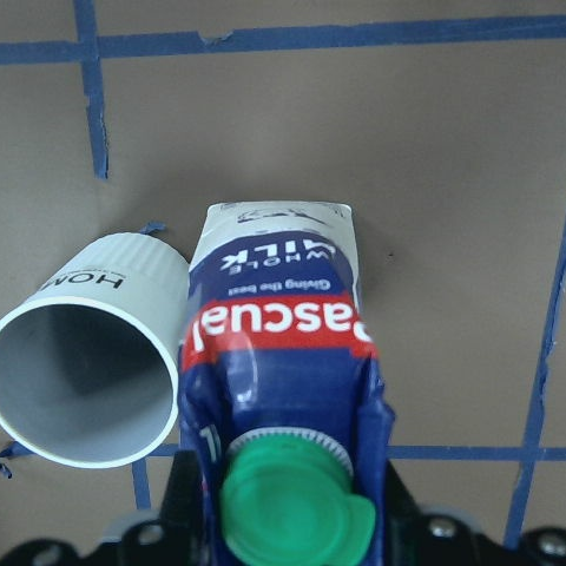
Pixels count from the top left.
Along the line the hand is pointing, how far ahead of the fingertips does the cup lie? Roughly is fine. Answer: 0.12 metres
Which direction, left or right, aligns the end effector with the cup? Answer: left
